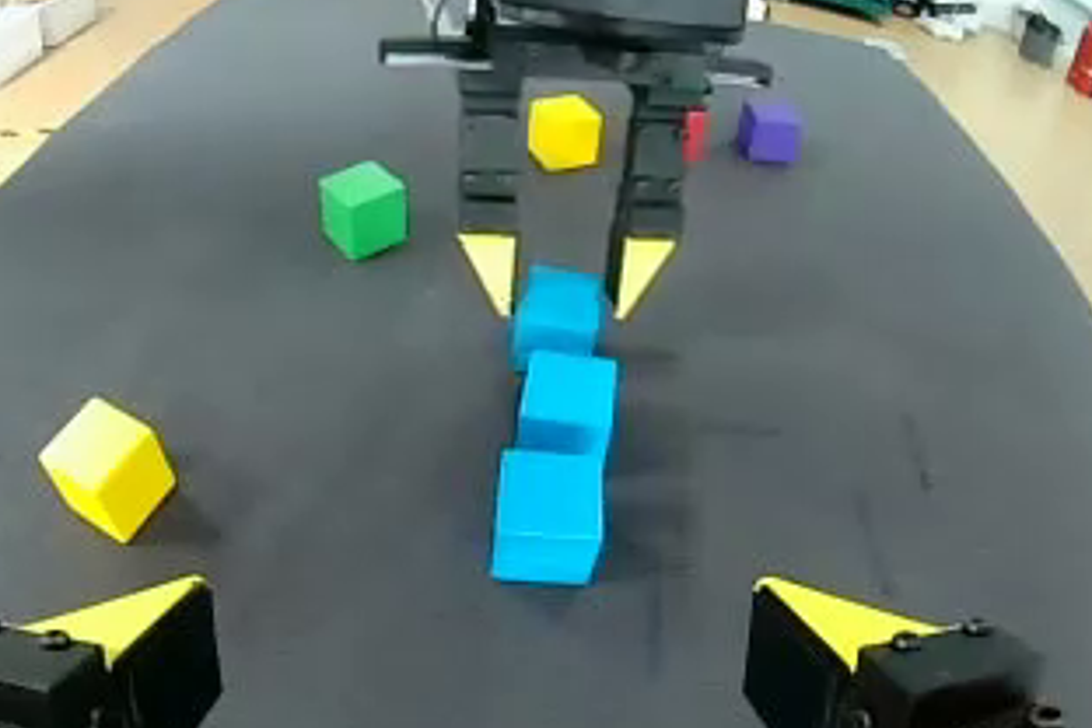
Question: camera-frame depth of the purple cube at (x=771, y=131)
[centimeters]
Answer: 42.0 centimeters.

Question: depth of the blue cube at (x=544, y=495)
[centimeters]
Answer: 21.1 centimeters.

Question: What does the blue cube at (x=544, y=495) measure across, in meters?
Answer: 0.029 meters.

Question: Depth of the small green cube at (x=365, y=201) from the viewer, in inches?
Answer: 12.6 inches.

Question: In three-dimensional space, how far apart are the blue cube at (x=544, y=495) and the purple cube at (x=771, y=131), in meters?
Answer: 0.309 meters.

